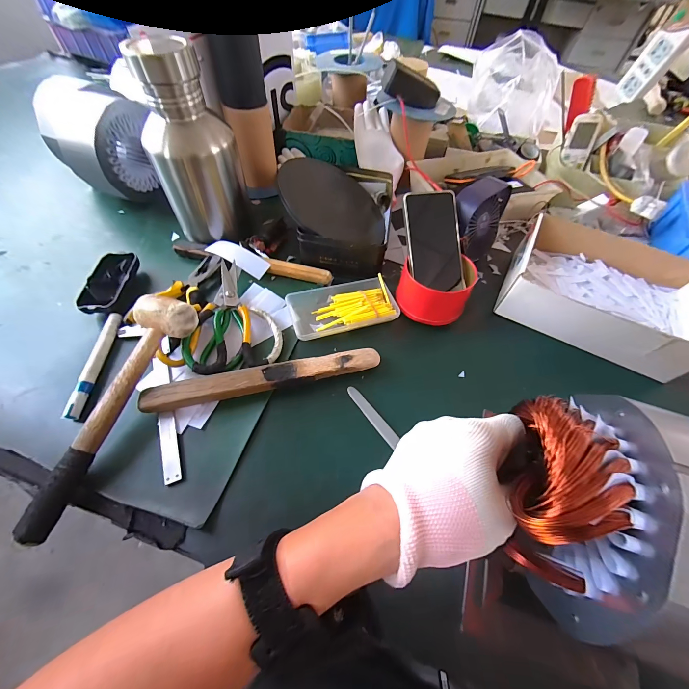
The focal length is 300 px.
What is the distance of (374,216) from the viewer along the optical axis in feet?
1.775

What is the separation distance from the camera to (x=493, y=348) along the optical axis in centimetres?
42.5

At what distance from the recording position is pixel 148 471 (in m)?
0.305

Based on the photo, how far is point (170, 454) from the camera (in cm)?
31.7

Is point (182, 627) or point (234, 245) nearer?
point (182, 627)

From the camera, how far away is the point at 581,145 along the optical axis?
0.578m

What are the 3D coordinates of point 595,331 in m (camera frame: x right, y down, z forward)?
(0.324, -0.017, 0.384)

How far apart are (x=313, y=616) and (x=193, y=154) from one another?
20.40 inches

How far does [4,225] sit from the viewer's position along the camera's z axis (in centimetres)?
52.3

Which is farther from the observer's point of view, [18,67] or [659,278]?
[18,67]

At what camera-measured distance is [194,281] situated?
44.8 cm

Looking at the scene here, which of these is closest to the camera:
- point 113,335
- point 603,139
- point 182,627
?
point 182,627

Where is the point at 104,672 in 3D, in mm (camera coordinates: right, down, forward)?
(-111, 151, 137)

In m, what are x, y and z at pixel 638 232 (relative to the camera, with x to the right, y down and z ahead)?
(0.555, -0.211, 0.561)

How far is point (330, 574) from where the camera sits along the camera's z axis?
0.515 feet

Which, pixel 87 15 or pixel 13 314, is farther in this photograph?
pixel 87 15

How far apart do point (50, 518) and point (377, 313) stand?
1.331 ft

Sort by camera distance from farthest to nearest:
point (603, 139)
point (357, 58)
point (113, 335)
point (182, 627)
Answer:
point (357, 58), point (603, 139), point (113, 335), point (182, 627)

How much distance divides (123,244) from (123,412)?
33.9cm

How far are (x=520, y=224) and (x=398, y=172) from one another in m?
0.264

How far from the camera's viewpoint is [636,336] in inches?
14.44

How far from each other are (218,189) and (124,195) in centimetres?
20.9

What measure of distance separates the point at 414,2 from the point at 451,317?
103.69 inches
